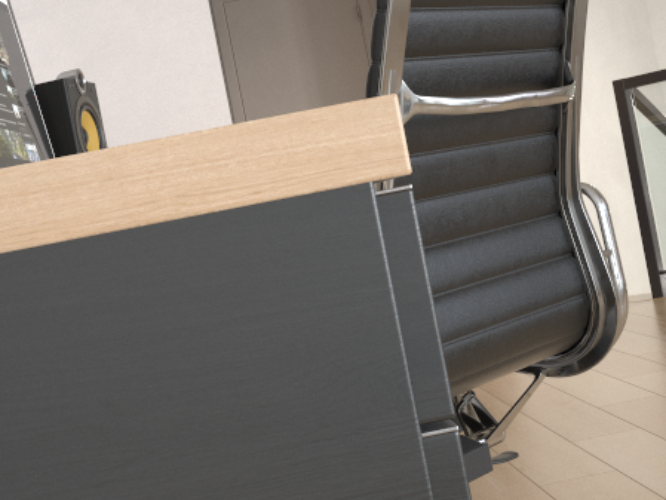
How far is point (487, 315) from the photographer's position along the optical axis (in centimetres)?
167

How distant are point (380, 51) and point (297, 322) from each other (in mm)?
859

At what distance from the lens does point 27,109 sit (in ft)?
8.61

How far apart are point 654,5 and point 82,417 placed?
8260 millimetres

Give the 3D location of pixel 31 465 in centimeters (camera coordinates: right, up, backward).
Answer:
(-15, -11, -65)

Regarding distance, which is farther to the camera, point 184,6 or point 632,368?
point 632,368

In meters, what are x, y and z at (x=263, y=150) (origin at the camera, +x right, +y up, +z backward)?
(-0.04, 0.05, -0.66)

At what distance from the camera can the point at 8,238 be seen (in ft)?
2.13

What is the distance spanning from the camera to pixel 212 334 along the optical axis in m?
0.66

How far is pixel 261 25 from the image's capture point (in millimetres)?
8221

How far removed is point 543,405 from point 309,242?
10.9ft

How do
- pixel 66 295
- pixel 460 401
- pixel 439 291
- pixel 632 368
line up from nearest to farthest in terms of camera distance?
1. pixel 66 295
2. pixel 439 291
3. pixel 460 401
4. pixel 632 368

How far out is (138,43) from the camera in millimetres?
3629

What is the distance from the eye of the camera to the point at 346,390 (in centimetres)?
67

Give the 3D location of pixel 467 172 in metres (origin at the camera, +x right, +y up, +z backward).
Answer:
(0.17, 0.10, -1.68)

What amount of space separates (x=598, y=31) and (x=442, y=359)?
751 centimetres

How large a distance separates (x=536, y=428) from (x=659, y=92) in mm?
2742

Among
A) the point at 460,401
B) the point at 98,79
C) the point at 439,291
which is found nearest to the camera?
the point at 439,291

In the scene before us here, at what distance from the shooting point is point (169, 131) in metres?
3.64

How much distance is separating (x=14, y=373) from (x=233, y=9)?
7.73 meters

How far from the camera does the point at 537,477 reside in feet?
9.90

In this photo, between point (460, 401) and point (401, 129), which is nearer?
point (401, 129)

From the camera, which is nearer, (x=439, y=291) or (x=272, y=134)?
(x=272, y=134)
